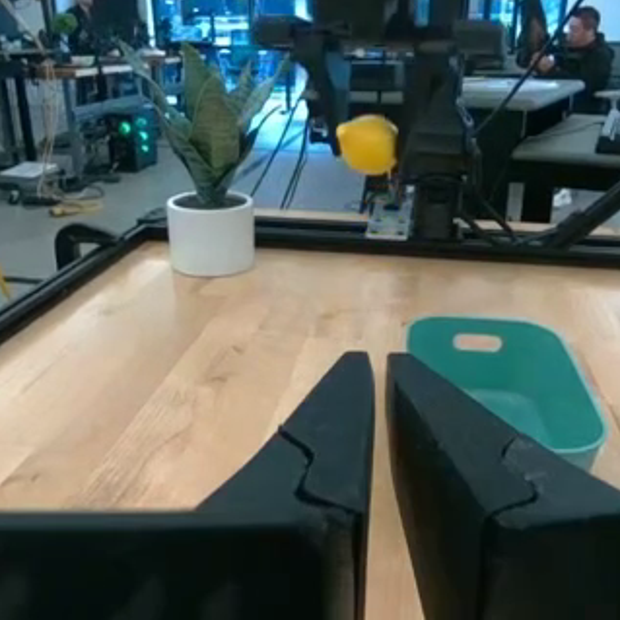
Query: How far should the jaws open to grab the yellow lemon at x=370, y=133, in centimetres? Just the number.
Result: 3.9
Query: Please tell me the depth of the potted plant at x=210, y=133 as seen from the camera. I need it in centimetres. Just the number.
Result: 63.8
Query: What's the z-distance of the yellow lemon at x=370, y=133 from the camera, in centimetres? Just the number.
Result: 45.6
